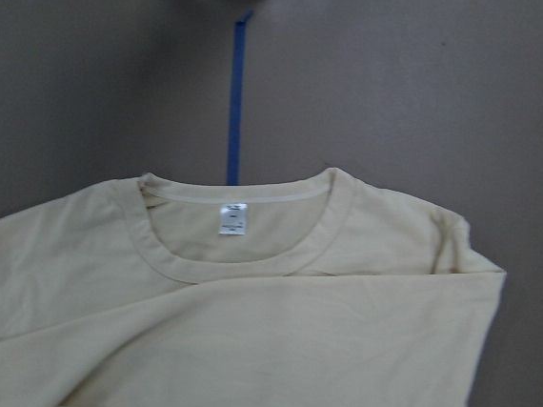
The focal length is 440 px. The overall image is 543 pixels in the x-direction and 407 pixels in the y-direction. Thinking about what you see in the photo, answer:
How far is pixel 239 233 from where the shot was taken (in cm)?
35.7

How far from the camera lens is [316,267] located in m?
0.349

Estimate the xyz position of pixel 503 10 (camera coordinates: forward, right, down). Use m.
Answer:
(0.407, 0.214, -0.179)

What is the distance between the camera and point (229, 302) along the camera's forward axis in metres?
0.343

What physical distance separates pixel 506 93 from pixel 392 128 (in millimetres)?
106

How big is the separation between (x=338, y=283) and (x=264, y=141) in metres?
0.134

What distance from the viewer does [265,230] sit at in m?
0.357

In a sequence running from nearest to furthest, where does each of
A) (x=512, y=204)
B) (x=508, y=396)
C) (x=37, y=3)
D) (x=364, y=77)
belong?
1. (x=508, y=396)
2. (x=512, y=204)
3. (x=364, y=77)
4. (x=37, y=3)

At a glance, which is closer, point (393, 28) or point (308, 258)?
point (308, 258)

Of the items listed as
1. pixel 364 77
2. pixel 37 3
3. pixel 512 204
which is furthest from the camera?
pixel 37 3

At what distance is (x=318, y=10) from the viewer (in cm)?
41.0

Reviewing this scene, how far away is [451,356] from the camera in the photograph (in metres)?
0.330

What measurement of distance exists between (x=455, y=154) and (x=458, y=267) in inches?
3.75

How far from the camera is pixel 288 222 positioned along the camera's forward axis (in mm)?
359

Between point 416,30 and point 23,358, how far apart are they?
43.0 centimetres

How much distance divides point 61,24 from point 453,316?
1.402 ft

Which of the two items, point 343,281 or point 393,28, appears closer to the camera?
point 343,281

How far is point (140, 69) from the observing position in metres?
0.398

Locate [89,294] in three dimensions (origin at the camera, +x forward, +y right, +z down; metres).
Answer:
(0.348, -0.144, 0.072)

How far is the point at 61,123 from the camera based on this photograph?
0.386 metres

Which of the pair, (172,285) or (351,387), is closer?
(351,387)

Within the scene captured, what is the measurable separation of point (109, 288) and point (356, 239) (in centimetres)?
20.1

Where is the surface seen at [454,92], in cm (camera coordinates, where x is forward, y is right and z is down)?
(38.6, 16.0, -9.7)
